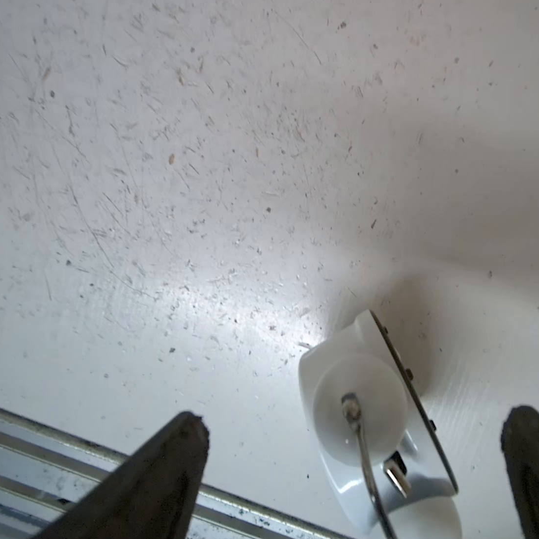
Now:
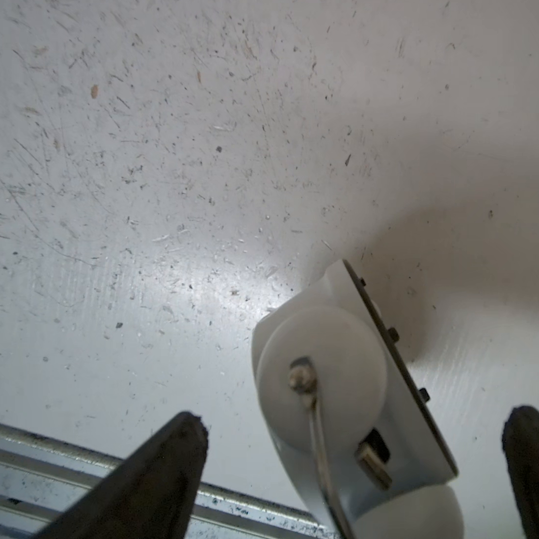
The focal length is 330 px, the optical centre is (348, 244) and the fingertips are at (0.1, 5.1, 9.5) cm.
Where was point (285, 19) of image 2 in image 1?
[329, 112]
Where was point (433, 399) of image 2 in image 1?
[438, 430]
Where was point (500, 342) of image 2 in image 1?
[496, 384]
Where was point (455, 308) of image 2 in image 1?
[458, 352]
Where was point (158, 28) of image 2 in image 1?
[227, 113]
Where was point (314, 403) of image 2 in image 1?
[358, 428]
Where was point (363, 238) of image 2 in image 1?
[382, 288]
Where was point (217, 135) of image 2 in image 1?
[268, 199]
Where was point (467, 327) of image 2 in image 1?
[468, 369]
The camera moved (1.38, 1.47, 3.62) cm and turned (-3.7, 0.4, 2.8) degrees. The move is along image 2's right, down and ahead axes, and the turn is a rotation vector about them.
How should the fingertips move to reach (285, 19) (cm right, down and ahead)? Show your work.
Same point in image 1: (329, 112)
Lens distortion: small
With the camera's turn undone = (329, 112) rotated by (3.7, -0.4, -2.8) degrees = (319, 88)
Parallax in y = 88 − 19 = 69 px
Pixels from centre = 88 − 244 = -156 px
Depth = (focal length × move down − pixels from centre × move ahead) ÷ parallax = (330 × 1.47 − (-156) × 3.62) ÷ 69 = (485.1 − (-564.72)) ÷ 69 = 1049.82 ÷ 69 = 15.2 cm
Right of the camera ≈ -2.9 cm
Down from the camera ≈ -9.7 cm
From the fingertips = (right, down, depth) − fingertips = (-2.9, -9.7, 15.2) − (0.1, 5.1, 9.5) = (-3.0, -14.8, 5.7) cm
Would the fingertips close on that exact spot? no
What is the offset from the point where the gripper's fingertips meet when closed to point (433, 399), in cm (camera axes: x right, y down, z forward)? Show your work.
Same point in image 1: (438, 430)
Lens distortion: small
With the camera's turn undone = (438, 430) rotated by (3.7, -0.4, -2.8) degrees = (441, 398)
Parallax in x = 441 − 433 = 8 px, too small to triangulate
Depth by eye ≈ 18.6 cm
Right of the camera ≈ 4.8 cm
Down from the camera ≈ 8.2 cm
From the fingertips = (right, down, depth) − fingertips = (4.8, 8.2, 18.6) − (0.1, 5.1, 9.5) = (4.7, 3.1, 9.1) cm
Would the fingertips close on that exact spot? no
